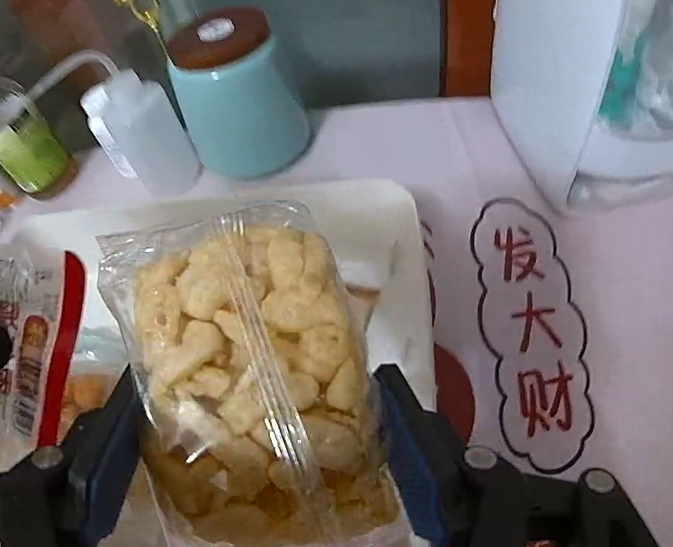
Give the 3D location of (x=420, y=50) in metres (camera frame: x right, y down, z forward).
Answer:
(0.100, -0.241, 0.430)

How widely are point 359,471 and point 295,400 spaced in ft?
0.077

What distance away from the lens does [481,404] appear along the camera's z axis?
11.08 inches

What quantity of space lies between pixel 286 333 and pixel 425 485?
4.8 centimetres

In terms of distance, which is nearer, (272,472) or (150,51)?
(272,472)

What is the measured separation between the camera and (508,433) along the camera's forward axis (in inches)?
10.60

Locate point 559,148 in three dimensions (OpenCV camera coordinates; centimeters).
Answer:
(17.1, -9.0, 28.8)

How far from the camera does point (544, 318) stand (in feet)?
1.003

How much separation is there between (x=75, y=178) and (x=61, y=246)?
0.162 meters

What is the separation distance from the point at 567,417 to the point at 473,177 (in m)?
0.220

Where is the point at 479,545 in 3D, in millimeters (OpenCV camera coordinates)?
(25, 43, 58)

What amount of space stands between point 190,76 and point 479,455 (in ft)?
1.069

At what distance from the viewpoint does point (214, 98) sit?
31.7 centimetres

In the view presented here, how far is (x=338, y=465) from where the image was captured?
9.4 cm

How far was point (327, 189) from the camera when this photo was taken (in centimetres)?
27.7

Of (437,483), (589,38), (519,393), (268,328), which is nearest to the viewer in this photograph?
(437,483)

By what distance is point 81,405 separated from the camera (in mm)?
238

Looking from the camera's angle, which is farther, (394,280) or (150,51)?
(150,51)

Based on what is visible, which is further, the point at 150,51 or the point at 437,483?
the point at 150,51

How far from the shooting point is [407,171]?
387 millimetres

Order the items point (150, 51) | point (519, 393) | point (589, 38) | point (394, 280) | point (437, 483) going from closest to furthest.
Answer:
point (437, 483), point (589, 38), point (519, 393), point (394, 280), point (150, 51)

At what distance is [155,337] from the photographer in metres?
0.099
